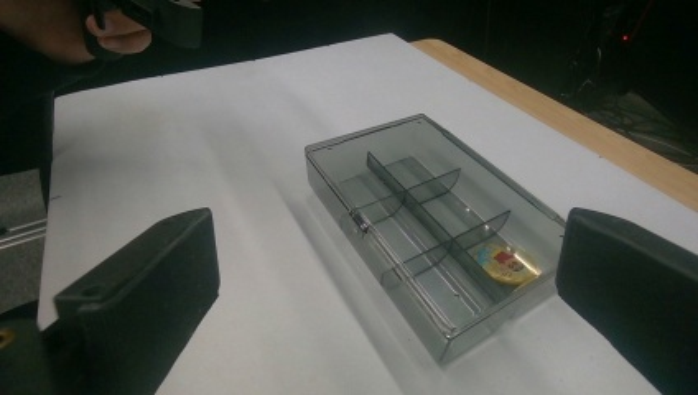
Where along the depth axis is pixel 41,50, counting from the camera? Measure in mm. 247 mm
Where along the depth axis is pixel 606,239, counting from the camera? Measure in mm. 74 mm
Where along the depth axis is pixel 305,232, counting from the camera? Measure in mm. 292 mm
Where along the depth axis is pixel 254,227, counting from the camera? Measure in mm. 295 mm
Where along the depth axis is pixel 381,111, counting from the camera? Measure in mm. 435 mm
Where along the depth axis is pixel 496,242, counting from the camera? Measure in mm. 282 mm
